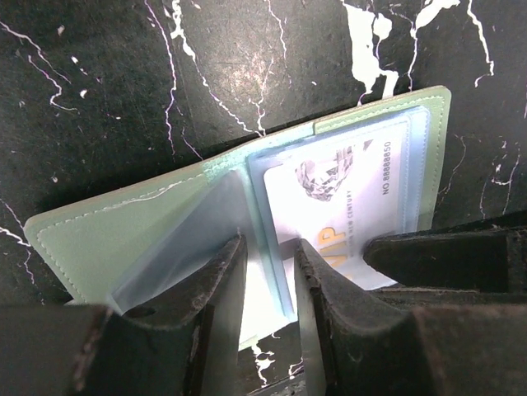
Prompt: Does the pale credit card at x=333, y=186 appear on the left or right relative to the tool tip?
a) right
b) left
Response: a

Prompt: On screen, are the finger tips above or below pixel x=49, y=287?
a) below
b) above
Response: b

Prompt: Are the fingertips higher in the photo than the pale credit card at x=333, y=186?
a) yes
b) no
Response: b

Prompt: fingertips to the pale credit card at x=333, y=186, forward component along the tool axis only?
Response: 1.5 centimeters

